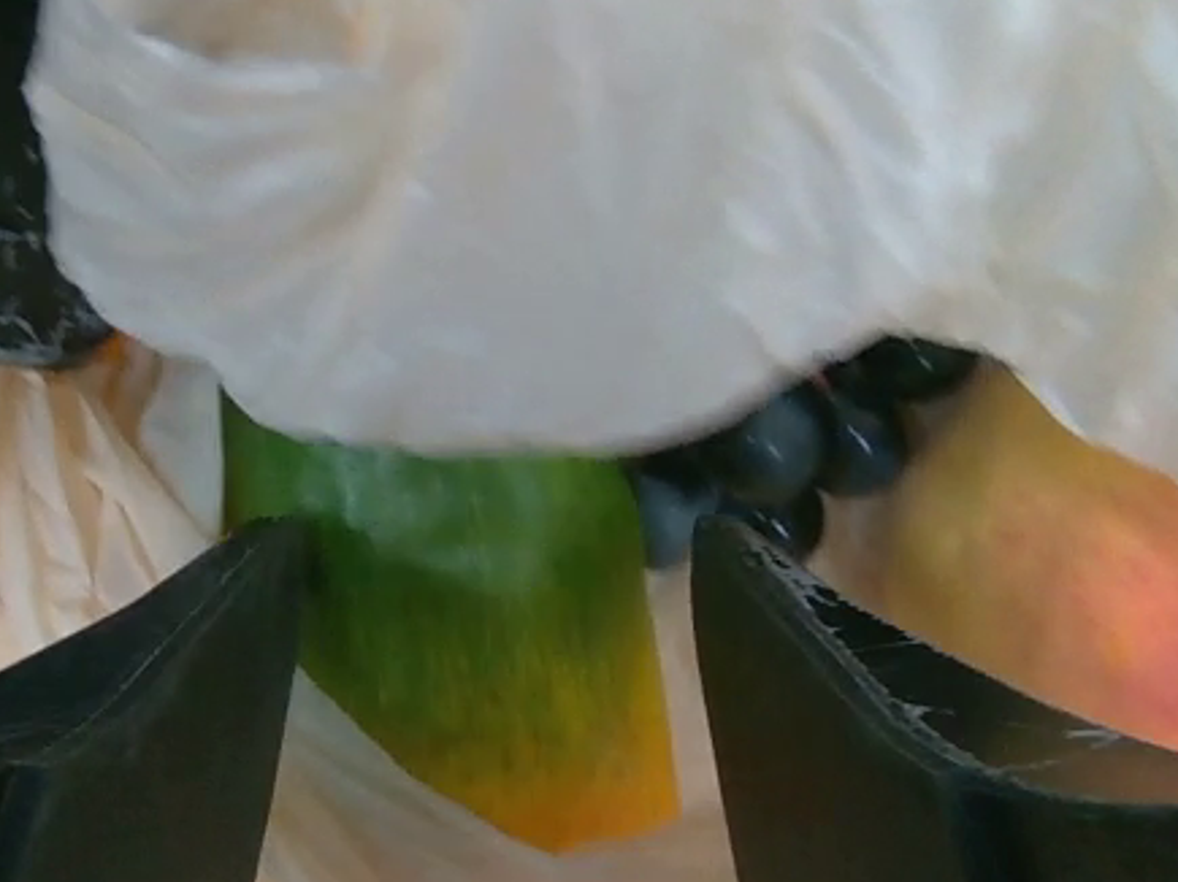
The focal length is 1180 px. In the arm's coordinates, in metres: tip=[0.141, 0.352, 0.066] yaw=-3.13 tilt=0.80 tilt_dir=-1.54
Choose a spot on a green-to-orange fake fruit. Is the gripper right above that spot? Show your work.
Green-to-orange fake fruit: pixel (491, 626)
Spot straight below the gripper: (494, 551)
Error right in the picture ≈ 0.000 m
Error up in the picture ≈ -0.006 m
Picture right, in the arm's axes = (cos(yaw), sin(yaw)) = (cos(-3.13), sin(-3.13)) = (-1.000, -0.012)
Picture up, in the arm's axes = (-sin(yaw), cos(yaw)) = (0.012, -1.000)
Move = error right · picture right + error up · picture up = 0.000 · (-1.000, -0.012) + (-0.006) · (0.012, -1.000) = (0.000, 0.006) m
New position = tip + move = (0.141, 0.352) + (0.000, 0.006) = (0.141, 0.358) m
Distance to move = √(0.000² + 0.006²) = 0.006 m
Lined up (within 0.02 m)? 0.006 < 0.02, so yes
